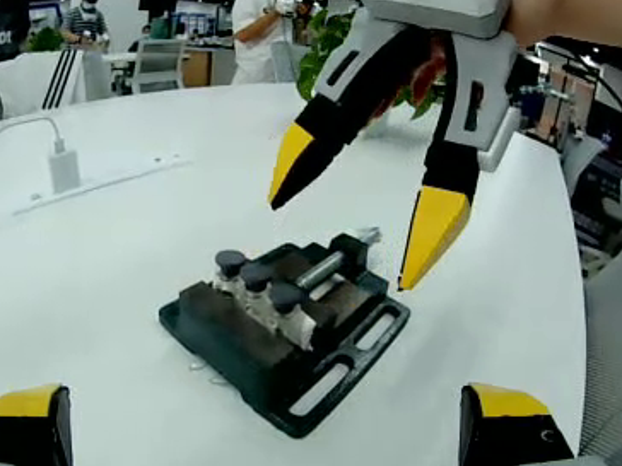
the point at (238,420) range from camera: 18.3 centimetres
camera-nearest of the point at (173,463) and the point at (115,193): The point at (173,463)
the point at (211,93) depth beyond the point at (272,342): 93.1 centimetres
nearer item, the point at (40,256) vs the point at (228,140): The point at (40,256)
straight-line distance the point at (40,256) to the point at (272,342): 24.6 centimetres
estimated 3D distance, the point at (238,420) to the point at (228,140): 54.2 centimetres
